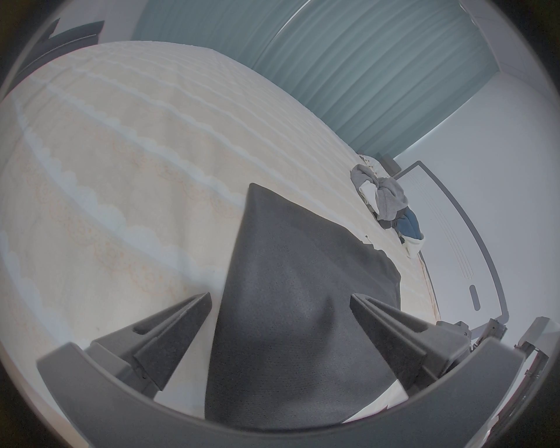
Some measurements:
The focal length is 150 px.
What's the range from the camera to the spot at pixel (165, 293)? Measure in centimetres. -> 7.0 centimetres
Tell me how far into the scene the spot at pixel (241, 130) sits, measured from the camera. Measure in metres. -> 0.210 metres
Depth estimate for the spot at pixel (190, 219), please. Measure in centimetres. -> 10.3 centimetres
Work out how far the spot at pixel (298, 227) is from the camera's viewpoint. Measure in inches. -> 6.1 inches
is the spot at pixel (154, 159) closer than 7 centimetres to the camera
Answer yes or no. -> No
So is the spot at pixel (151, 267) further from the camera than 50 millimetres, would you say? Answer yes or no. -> Yes
